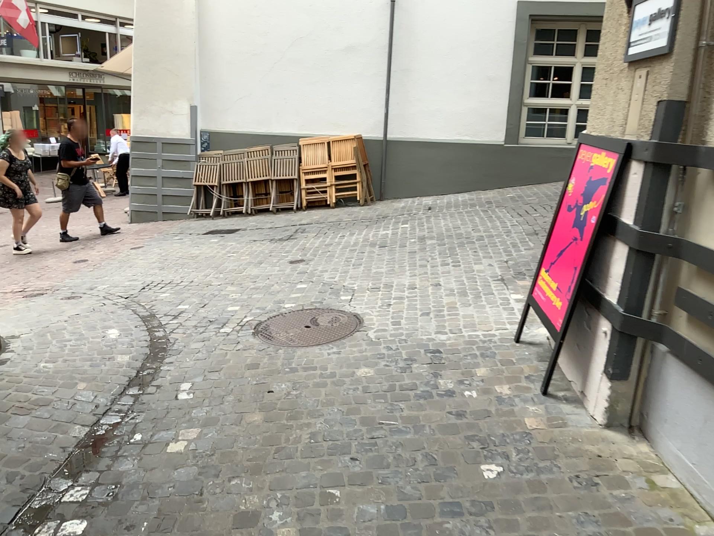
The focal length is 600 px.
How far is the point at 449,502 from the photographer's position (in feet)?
7.25

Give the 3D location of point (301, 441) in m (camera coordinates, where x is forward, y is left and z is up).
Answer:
(2.66, 0.22, -0.77)

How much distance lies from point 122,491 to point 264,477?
1.84 ft

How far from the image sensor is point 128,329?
4152 mm

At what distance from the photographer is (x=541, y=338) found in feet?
12.0

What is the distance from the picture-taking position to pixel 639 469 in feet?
7.72

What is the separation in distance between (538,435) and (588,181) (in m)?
1.29

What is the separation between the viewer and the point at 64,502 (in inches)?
91.0

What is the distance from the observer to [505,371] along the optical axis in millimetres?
3230

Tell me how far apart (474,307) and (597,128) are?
1567 millimetres

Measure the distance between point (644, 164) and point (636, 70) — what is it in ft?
1.69

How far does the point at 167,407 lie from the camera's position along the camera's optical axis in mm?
3045

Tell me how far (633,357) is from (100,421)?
2.47 metres

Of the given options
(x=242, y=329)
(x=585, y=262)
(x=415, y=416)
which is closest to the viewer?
(x=415, y=416)

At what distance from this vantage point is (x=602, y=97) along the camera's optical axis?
305 cm

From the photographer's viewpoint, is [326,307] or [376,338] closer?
[376,338]

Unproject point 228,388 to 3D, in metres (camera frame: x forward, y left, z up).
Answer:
(3.24, 0.67, -0.65)

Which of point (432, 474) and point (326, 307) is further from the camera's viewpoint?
point (326, 307)

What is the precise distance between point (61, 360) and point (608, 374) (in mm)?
2982

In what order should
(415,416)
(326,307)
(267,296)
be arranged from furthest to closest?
(267,296), (326,307), (415,416)

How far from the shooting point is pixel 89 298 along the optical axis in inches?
190

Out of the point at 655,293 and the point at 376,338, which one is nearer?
the point at 655,293

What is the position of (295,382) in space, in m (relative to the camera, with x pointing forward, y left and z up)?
(3.26, 0.30, -0.62)
